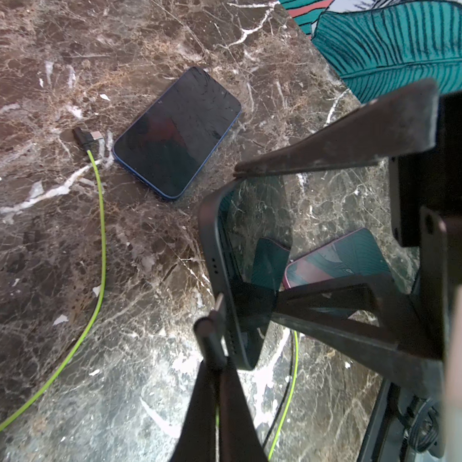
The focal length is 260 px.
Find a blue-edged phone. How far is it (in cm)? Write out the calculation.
Position in the image: (166, 146)
Opposite edges: (149, 107), (209, 155)
Apparent size = √((209 − 149)² + (155 − 107)²) = 77 px
Real size ≈ 7.1 cm
Depth = focal length × real size ÷ apparent size = 260 × 7.1 ÷ 77 = 24.0 cm
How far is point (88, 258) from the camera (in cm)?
19.3
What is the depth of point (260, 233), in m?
0.127
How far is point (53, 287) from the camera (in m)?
0.179
